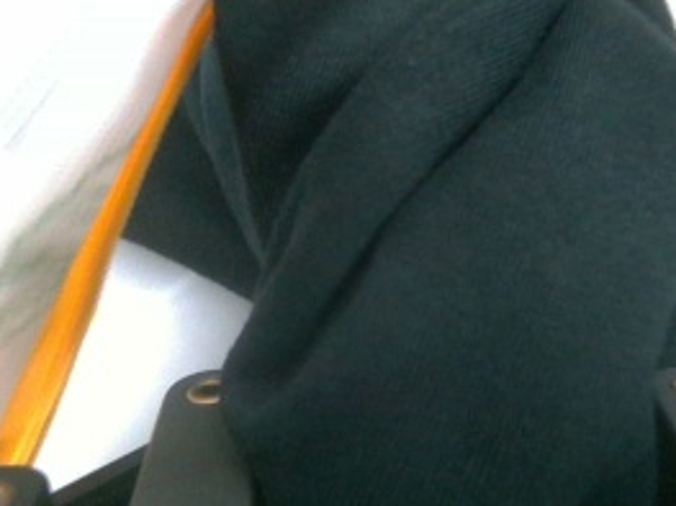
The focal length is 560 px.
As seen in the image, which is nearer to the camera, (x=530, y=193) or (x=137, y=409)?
(x=530, y=193)

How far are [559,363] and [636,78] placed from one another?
3.3 cm

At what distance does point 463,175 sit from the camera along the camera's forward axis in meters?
0.06

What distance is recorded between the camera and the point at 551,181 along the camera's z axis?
0.194 ft

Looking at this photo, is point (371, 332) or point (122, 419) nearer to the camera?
point (371, 332)

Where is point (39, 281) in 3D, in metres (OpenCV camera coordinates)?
(-0.061, 0.006, 0.118)

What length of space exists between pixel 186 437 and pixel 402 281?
3.5 centimetres

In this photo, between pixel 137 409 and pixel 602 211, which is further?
pixel 137 409

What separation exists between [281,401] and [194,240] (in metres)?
0.07

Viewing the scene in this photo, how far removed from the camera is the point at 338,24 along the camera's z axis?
7.1 cm

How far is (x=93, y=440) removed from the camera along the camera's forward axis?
0.12m

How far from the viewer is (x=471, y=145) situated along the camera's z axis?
0.06 metres

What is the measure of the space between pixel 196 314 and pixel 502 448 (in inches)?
3.60

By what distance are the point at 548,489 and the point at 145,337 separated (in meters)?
0.10

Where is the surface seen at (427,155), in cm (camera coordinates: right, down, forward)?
(1.0, -1.1, 6.1)

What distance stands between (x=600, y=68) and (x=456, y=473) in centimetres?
4.7

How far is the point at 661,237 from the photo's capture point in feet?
0.19

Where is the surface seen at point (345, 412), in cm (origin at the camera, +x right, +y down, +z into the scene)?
(0.1, 1.7, 6.0)

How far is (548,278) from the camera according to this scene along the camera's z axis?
5.8 centimetres

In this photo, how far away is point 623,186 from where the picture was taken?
2.32 inches

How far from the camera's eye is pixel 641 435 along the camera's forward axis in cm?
5.8
